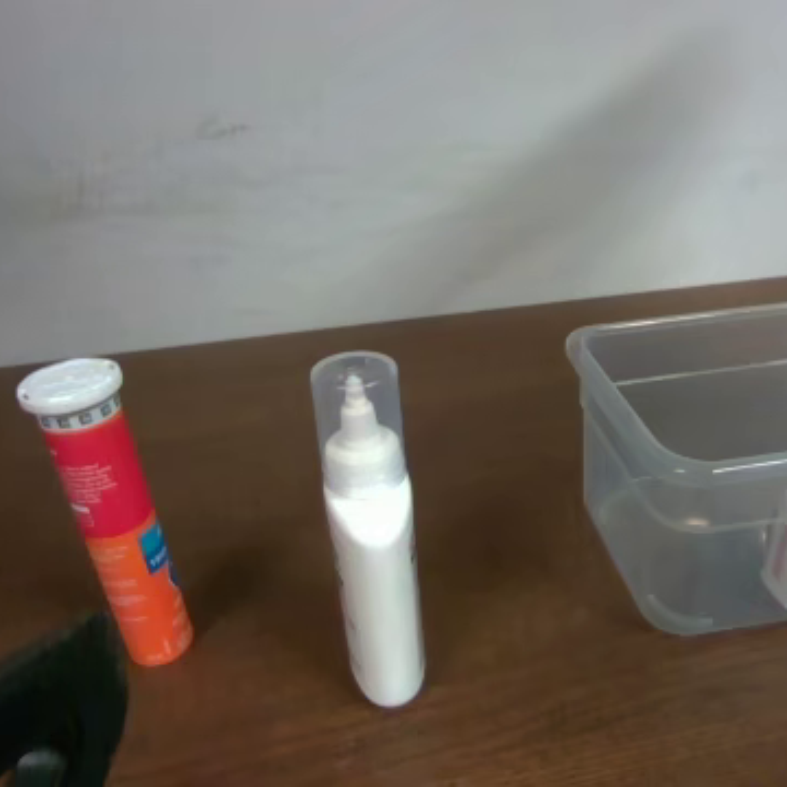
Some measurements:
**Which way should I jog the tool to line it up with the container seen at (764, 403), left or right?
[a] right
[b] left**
a

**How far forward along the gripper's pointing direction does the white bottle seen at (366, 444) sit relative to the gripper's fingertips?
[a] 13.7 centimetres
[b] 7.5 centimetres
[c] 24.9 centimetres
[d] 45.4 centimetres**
a

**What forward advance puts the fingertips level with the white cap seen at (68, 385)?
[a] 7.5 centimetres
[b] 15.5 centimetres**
b

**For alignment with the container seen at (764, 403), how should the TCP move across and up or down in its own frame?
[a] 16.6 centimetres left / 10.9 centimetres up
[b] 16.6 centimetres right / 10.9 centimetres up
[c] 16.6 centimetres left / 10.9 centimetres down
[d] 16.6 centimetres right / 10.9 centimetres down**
d

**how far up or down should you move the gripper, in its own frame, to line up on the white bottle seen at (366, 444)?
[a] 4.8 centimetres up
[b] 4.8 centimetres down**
b

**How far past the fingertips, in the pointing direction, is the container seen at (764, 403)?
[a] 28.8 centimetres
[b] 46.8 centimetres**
a

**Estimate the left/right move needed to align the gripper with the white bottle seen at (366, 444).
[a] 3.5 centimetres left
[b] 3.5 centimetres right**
a

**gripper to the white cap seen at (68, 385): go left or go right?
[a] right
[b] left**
b

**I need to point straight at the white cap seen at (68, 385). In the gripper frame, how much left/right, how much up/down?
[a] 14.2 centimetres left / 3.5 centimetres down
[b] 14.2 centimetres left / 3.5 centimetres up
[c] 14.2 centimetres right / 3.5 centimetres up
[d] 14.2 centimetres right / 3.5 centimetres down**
a

